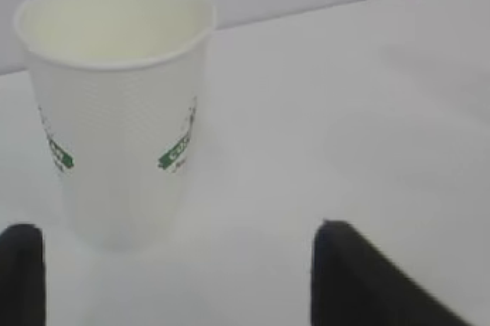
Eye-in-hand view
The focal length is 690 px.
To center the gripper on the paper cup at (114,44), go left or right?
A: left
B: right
A
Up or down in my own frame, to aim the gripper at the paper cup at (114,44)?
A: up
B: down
B
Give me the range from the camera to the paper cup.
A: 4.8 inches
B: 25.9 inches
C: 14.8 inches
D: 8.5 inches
C
